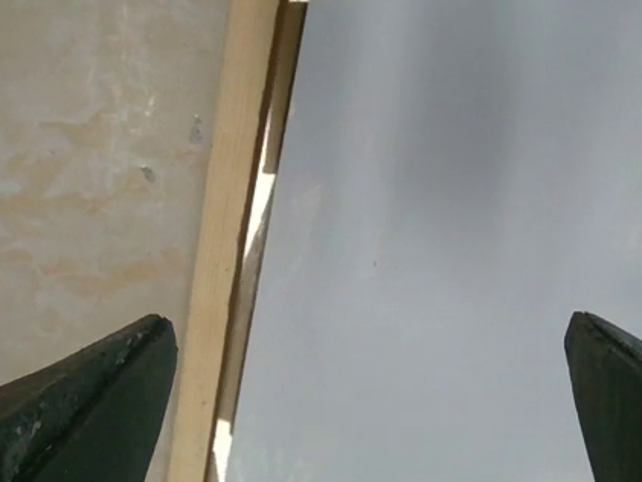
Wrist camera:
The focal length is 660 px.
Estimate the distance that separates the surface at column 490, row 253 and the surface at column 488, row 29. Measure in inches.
3.0 in
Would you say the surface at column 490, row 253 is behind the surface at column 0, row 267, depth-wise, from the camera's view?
no
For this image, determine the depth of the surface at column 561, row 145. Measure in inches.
8.3 in
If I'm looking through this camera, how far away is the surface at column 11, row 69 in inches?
9.4 in
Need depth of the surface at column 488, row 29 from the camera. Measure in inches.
8.0 in
